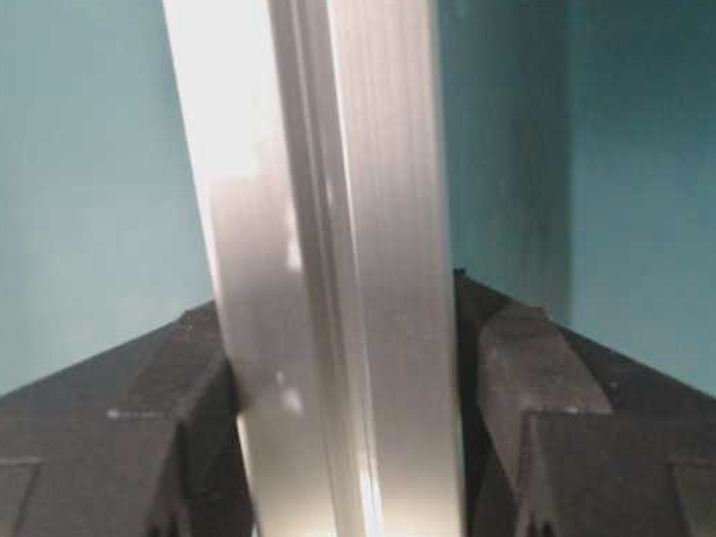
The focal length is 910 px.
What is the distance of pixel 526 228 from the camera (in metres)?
0.196

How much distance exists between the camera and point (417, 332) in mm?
115

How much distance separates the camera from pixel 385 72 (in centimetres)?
10.5

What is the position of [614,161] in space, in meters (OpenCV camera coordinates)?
(0.053, -0.022, 0.191)

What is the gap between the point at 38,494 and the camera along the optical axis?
77 millimetres

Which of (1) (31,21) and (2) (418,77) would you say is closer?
(2) (418,77)

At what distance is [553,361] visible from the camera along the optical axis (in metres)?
0.105

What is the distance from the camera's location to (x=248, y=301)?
0.113 m

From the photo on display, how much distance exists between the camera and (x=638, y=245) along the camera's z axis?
0.200 meters

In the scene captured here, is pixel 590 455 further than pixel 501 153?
No

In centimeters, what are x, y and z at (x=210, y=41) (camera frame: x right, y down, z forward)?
(-1.7, -2.6, 10.4)

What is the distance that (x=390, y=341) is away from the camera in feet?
0.378

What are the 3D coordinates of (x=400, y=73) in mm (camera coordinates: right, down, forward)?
(5, -22, 104)

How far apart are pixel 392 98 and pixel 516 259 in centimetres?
10.1

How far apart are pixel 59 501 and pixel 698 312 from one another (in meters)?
0.167

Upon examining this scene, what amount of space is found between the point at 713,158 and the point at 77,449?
0.499 ft

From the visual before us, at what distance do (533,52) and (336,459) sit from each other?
9.7cm

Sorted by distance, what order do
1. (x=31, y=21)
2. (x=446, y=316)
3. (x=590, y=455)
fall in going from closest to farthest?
(x=590, y=455)
(x=446, y=316)
(x=31, y=21)

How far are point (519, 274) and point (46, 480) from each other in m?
0.138

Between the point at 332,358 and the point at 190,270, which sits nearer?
the point at 332,358

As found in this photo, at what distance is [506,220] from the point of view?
7.69 inches

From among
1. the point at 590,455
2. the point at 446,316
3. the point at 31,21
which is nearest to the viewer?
the point at 590,455

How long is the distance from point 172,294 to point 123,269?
1.2 cm
